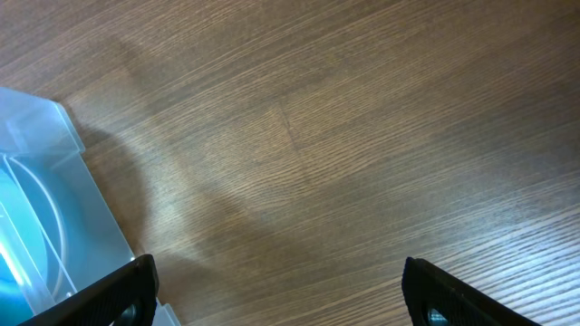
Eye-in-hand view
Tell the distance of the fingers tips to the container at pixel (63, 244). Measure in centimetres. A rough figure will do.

Around 27 centimetres, I'd say.

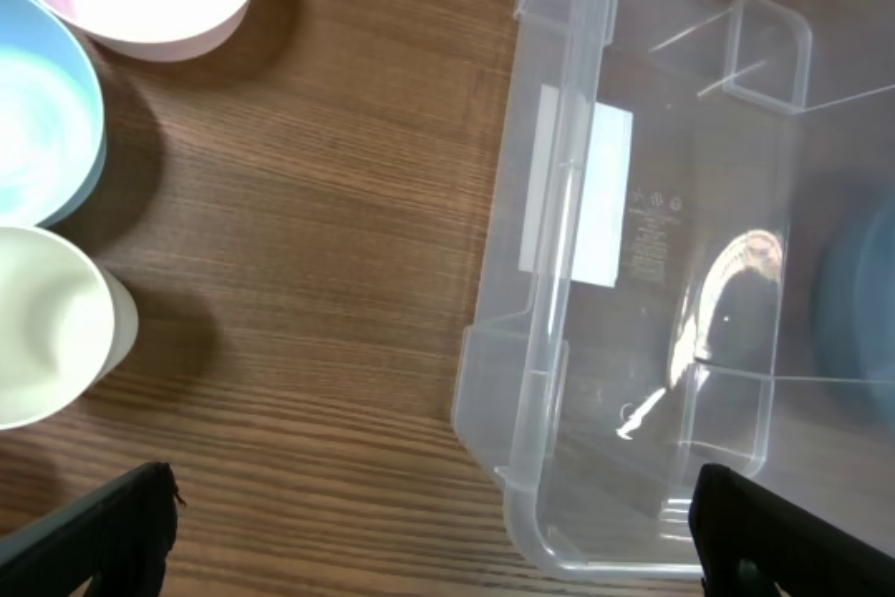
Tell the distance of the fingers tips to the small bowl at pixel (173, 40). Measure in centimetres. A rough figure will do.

Around 25 centimetres, I'd say.

